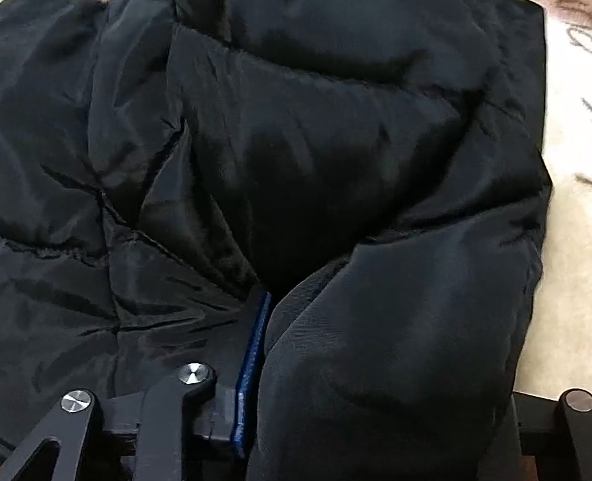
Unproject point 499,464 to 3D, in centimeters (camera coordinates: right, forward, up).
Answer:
(3.5, 5.7, -4.2)

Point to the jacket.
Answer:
(296, 123)

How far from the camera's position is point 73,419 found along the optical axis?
6.9 cm

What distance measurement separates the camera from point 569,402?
0.068m

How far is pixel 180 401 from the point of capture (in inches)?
3.06

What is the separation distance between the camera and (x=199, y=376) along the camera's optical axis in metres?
0.087

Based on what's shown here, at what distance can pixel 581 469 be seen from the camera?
49 millimetres

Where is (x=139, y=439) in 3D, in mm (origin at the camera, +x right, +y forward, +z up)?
(-31, 66, -39)

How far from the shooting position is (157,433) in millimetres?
68

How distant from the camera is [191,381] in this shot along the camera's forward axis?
0.085 m

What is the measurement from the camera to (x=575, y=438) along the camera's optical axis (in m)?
0.057
